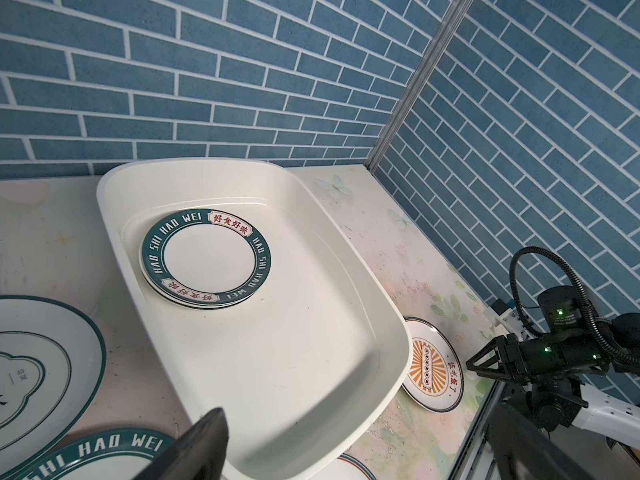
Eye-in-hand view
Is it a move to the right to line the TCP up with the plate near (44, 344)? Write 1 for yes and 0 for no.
0
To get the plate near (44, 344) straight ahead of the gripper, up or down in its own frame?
It's down.
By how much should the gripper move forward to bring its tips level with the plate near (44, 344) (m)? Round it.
Looks like 0.17 m.
